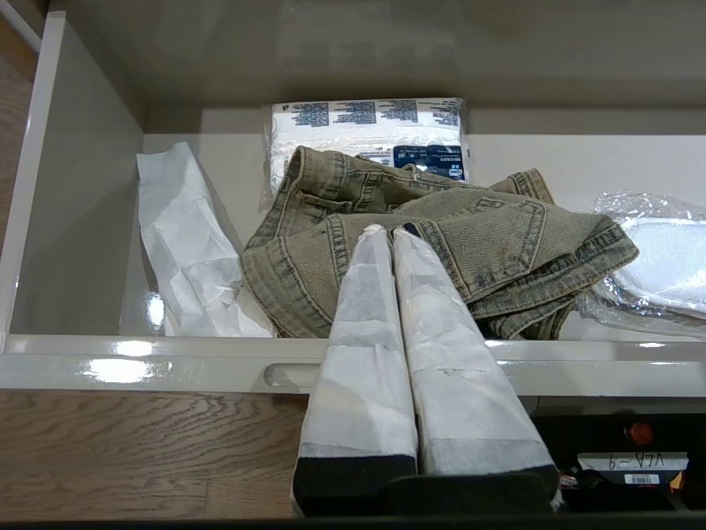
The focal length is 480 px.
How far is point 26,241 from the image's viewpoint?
0.341 meters

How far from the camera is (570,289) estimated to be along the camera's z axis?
0.334 meters

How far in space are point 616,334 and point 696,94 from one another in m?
0.265

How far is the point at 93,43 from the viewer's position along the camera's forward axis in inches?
15.87

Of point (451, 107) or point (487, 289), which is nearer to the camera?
point (487, 289)

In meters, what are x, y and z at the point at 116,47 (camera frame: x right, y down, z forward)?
(-0.209, -0.192, 0.423)

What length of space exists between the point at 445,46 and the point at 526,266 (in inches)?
8.88

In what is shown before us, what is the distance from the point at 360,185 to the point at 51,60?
261 millimetres

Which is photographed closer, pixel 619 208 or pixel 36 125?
pixel 36 125

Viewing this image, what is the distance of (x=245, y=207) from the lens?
19.46 inches

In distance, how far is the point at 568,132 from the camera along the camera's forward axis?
52.2 cm

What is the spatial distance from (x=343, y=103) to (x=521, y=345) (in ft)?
1.023

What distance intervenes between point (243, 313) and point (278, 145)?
17.7cm

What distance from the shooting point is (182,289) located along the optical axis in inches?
15.84

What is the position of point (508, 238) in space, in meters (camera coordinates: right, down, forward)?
(0.103, -0.018, 0.322)

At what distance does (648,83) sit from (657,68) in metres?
0.026

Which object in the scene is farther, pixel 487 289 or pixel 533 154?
pixel 533 154

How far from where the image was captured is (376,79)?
1.561 ft

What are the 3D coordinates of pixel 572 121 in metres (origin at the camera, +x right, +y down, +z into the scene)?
(0.237, -0.156, 0.525)

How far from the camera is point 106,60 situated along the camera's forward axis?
42.6 centimetres

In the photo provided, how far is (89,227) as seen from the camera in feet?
1.366
